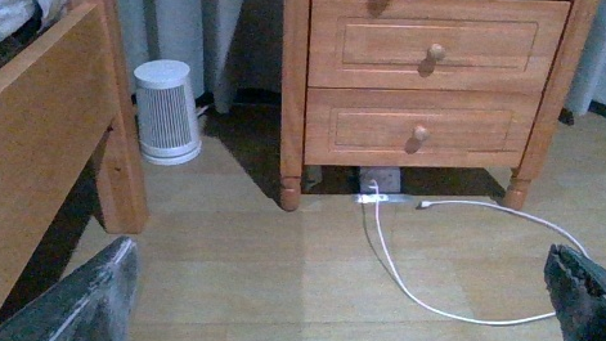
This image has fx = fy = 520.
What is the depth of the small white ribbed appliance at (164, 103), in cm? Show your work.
Physical size ≈ 20.2 cm
Edge pixels: (158, 61), (173, 163)
Apparent size = √((173 − 158)² + (163 − 61)²) = 103 px
Depth = focal length × physical size ÷ apparent size = 520 × 20.2 ÷ 103 = 102.0 cm
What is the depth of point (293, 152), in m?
0.86
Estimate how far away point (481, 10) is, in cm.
74.7
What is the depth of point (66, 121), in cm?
55.9
